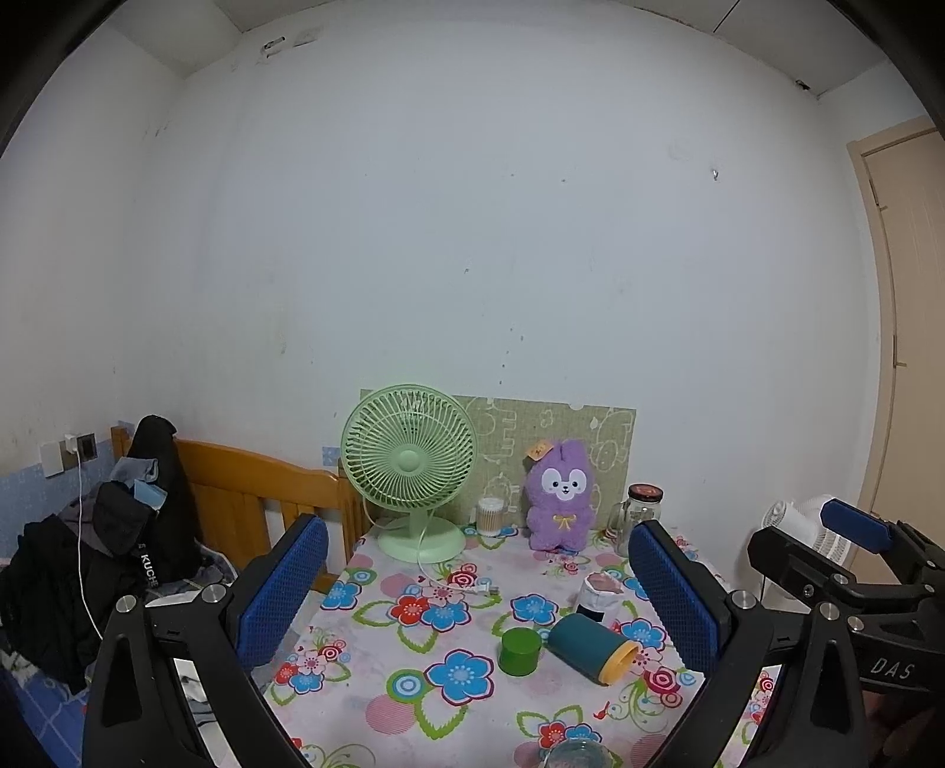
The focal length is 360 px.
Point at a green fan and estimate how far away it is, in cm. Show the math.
Location: (408, 438)
Endpoints: (342, 463), (464, 480)
Span in the image = sqrt((464 - 342)^2 + (480 - 463)^2) = 123 px
Physical span ≈ 20.2 cm
Distance from the camera = focal length * physical span / span in the image = 360 * 20.2 / 123 = 59.1 cm
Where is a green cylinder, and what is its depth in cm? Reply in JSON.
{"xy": [602, 654], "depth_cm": 33.9}
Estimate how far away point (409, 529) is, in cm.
69.4
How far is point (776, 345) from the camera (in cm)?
70.3
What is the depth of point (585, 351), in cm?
72.5
